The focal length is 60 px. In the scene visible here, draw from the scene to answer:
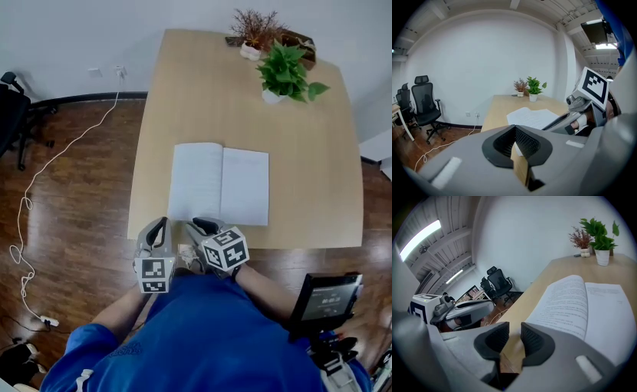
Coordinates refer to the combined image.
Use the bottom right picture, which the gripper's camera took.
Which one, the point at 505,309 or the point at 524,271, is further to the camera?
the point at 505,309

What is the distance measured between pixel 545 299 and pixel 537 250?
0.872 meters

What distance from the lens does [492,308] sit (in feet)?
0.413

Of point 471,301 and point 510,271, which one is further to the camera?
point 510,271

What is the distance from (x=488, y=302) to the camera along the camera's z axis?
0.125 metres

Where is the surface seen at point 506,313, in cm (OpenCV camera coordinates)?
(-4.5, 10.3, 29.0)

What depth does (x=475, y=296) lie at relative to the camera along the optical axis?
1938 millimetres

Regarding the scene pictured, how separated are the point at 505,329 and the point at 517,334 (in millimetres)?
109

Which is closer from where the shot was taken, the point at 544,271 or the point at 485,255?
the point at 544,271

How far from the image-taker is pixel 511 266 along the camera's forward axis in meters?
1.348

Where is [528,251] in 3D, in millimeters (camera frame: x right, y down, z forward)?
(223, -710, 836)

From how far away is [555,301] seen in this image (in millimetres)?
191

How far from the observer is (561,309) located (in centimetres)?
15.3

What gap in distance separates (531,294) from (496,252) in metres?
1.608

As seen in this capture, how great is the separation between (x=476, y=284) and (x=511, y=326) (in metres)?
5.138

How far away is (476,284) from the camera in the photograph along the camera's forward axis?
4165mm

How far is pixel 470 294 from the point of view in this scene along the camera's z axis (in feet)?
13.233
